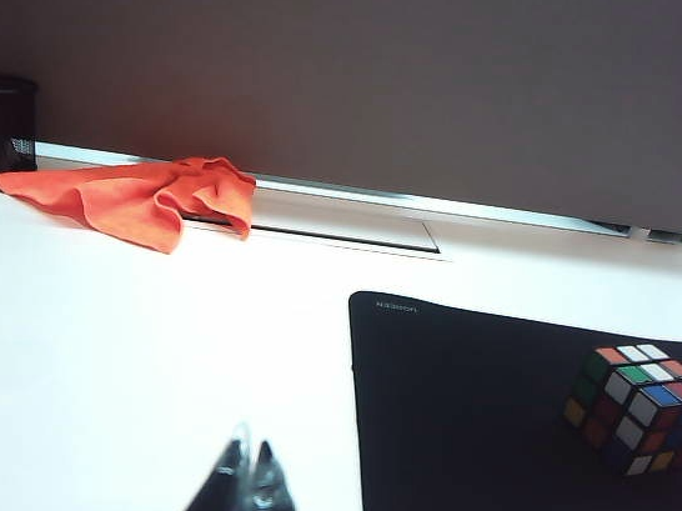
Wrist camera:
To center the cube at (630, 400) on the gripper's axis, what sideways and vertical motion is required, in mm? right by 204, down by 174
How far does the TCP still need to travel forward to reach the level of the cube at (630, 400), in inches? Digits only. 7.5
